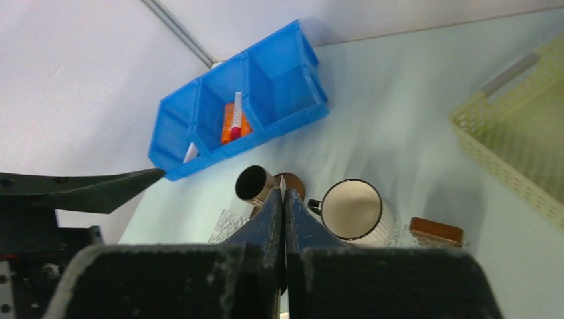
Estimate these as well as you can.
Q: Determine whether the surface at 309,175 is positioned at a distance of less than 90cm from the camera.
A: Yep.
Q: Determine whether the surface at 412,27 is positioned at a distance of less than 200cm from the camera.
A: Yep.
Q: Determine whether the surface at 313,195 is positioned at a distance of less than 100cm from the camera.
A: Yep.
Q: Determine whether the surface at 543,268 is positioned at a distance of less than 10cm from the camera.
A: Nope.
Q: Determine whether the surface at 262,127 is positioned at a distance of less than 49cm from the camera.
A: Nope.
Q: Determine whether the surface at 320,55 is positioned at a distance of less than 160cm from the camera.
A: Yep.
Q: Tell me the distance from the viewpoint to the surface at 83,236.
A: 26.6cm.
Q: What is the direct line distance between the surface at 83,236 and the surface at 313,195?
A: 37.3cm.
